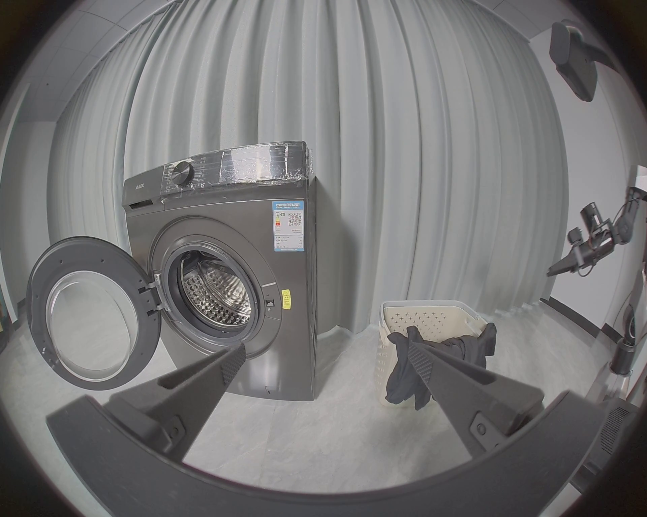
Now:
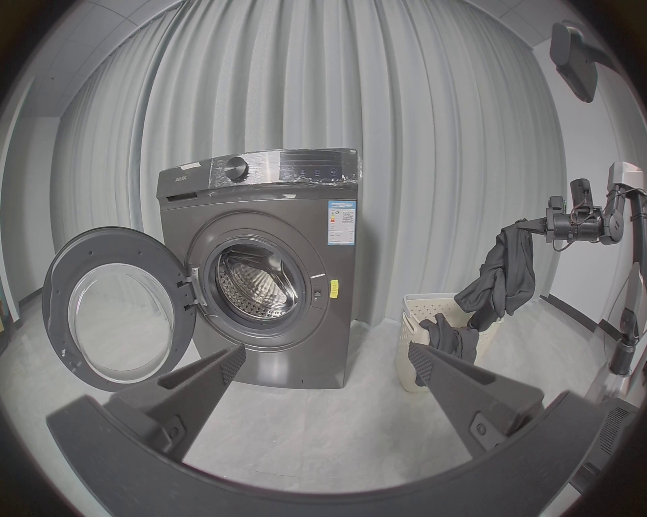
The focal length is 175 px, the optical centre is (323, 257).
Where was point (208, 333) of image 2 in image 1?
[174, 338]
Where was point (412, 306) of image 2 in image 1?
[393, 313]
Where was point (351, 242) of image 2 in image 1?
[300, 248]
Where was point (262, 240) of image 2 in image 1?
[210, 246]
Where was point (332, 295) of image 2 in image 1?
[285, 306]
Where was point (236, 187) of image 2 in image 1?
[183, 192]
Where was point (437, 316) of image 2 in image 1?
[409, 329]
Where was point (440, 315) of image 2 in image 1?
[413, 328]
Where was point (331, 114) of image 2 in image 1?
[306, 110]
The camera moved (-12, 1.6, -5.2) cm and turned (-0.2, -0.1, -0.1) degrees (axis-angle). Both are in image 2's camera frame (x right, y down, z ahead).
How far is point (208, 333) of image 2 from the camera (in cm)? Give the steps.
Match in image 1: (174, 338)
Lens distortion: too large to triangulate
Depth ~ 53.1 cm
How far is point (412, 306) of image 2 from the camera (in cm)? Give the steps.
Match in image 1: (393, 313)
Lens distortion: too large to triangulate
Depth ~ 71.6 cm
